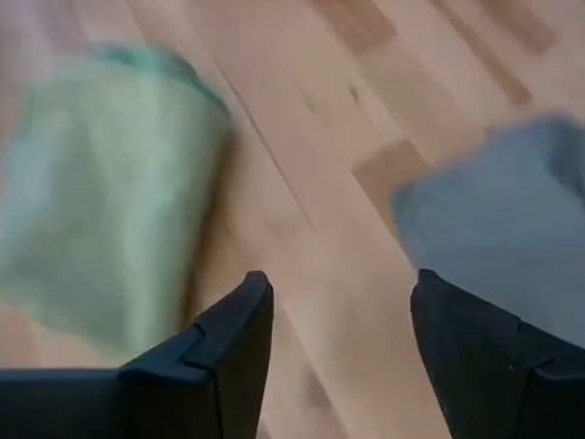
The distance between the camera and the grey towel at pixel (570, 244) comes out to 19.8 cm.
Of the surface at (371, 182) and the surface at (211, 57), the lower depth value goes to the surface at (371, 182).
The light green towel at pixel (106, 232) and the grey towel at pixel (570, 244) sit about 27.7 cm from each other.
The scene depth at the light green towel at pixel (106, 232) is 26.6 cm.
The surface at (57, 140) lies at roughly 28.9 cm from the camera.
The surface at (500, 48) lies at a distance from the surface at (371, 182) of about 13.7 cm.
The depth of the surface at (70, 245) is 25.9 cm.
Measured from the camera, the farther of the surface at (500, 48) and the surface at (463, 293) is the surface at (500, 48).
